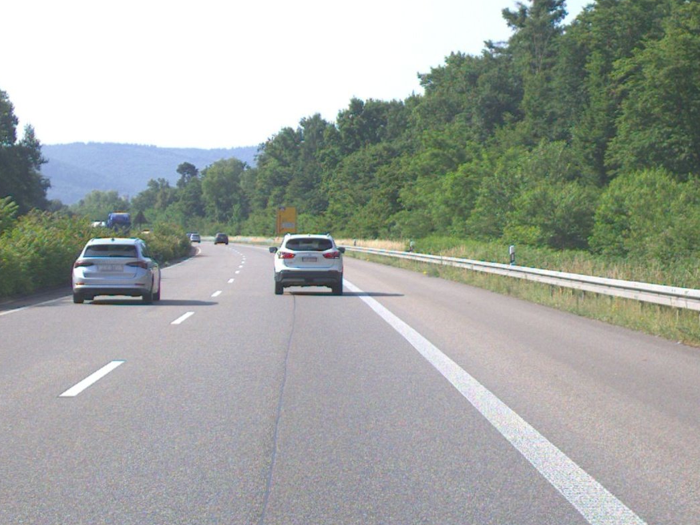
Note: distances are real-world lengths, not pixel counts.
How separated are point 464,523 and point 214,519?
1348 mm

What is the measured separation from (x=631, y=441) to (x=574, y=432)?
0.67m

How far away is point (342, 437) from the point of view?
56.8 ft

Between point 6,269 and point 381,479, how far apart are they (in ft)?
115

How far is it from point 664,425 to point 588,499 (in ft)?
17.9

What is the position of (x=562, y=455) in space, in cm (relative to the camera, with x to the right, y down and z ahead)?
(150, 136, 1613)

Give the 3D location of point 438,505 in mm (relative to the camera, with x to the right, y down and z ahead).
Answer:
(510, 1392, 13167)

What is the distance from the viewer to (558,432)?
18.0 metres

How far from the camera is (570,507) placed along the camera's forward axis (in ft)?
42.6

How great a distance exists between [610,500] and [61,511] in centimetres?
322

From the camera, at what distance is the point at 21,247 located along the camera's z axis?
5094 cm

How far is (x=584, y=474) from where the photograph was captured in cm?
1487

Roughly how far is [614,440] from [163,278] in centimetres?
3222

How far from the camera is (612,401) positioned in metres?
21.4

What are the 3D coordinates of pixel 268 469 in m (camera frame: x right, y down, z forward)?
(-0.53, 1.35, 14.99)

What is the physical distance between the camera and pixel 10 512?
12515 mm

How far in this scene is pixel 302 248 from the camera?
191 feet

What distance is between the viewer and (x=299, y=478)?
1445 centimetres
